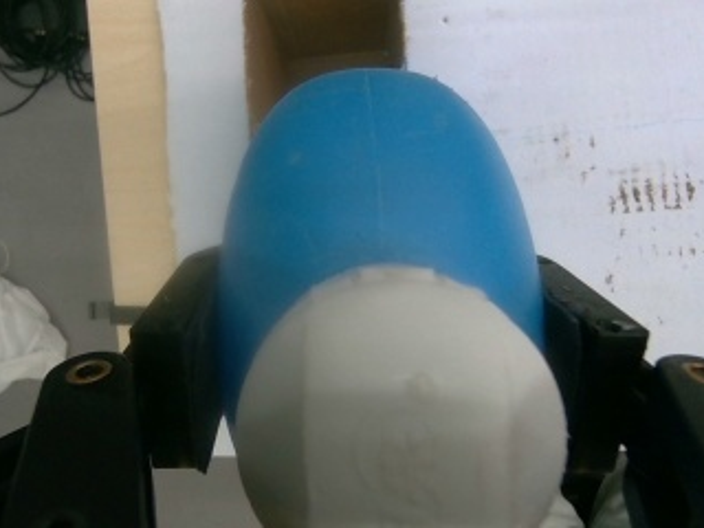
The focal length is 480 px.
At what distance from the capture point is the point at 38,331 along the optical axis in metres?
1.195

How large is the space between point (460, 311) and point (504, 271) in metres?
0.022

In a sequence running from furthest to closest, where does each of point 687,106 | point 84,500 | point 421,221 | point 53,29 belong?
point 53,29 > point 687,106 > point 421,221 > point 84,500

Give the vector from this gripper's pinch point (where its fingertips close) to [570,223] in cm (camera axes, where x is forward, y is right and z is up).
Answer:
(33.8, 19.8, 4.5)

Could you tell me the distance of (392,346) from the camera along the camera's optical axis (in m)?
0.059

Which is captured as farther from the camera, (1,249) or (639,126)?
(1,249)

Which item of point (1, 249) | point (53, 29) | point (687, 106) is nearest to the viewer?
point (687, 106)

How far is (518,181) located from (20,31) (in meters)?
1.312

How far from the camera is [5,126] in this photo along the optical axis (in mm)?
1191

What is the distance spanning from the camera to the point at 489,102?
449mm

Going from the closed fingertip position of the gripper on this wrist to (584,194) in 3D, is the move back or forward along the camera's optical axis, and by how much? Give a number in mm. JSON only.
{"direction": "forward", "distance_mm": 336}

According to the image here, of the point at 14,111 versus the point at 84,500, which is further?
the point at 14,111

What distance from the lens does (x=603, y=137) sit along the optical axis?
0.446 meters

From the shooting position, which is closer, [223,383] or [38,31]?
[223,383]

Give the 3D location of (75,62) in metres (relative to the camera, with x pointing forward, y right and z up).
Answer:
(1.146, -0.693, 0.505)

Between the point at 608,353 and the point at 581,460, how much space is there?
19 mm

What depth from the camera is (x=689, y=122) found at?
0.442 m

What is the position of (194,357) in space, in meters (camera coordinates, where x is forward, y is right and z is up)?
(0.075, -0.025, -0.015)

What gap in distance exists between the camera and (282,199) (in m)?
0.081

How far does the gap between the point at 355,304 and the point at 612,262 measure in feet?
1.494

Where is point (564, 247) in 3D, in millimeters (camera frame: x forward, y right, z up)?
(454, 195, 15)

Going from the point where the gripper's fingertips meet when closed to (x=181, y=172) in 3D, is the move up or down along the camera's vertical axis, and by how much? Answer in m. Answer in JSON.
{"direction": "up", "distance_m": 0.101}

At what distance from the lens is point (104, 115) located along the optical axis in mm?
492

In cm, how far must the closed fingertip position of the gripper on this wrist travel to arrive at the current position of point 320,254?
4.1

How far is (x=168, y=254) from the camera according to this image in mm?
492

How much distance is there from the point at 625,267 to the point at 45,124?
132.7cm
